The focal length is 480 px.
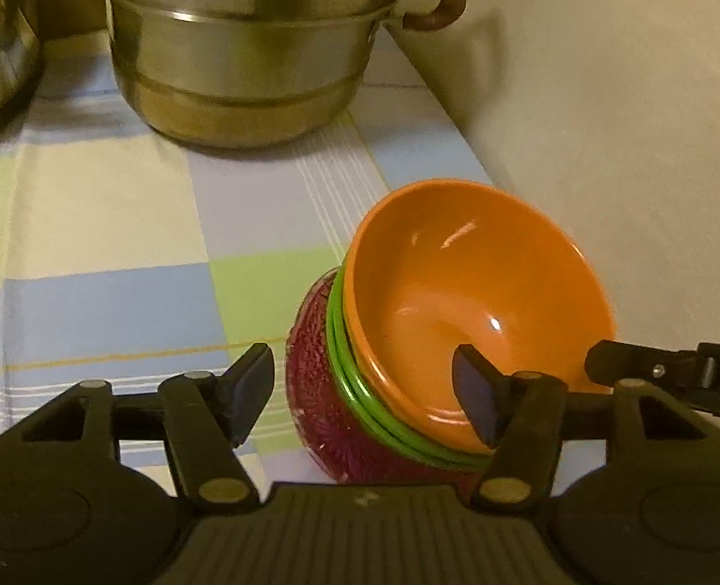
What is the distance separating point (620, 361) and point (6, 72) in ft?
1.703

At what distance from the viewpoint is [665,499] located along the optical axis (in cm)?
5.4

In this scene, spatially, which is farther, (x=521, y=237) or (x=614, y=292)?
(x=614, y=292)

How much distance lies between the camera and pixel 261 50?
1.041 feet

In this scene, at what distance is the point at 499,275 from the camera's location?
0.279 meters

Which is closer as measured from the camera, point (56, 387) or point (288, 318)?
point (56, 387)

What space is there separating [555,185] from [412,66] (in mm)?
266

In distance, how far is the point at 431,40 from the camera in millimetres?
544

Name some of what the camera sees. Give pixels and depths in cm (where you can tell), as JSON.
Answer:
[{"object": "big steel pot", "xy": [259, 10], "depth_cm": 28.9}, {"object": "tabletop", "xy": [57, 242], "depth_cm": 32.7}, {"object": "wall", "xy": [635, 120], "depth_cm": 32.4}, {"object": "orange bowl", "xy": [474, 293], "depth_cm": 28.6}, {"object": "dark pink glass bowl", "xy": [314, 383]}]

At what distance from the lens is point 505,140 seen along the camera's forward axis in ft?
1.548

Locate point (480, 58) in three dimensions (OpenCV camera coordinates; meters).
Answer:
(0.133, -0.255, 0.475)

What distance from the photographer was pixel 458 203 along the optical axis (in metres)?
0.259

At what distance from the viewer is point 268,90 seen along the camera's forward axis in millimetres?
351

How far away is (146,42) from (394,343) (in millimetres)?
289

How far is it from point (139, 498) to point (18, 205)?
0.390 meters

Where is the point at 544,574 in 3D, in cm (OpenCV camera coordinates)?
(2.1, 3.4, 4.7)

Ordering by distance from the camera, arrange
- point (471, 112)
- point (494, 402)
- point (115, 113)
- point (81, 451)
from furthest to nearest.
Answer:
point (471, 112) → point (115, 113) → point (494, 402) → point (81, 451)

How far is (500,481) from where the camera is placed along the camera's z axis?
2.59 inches
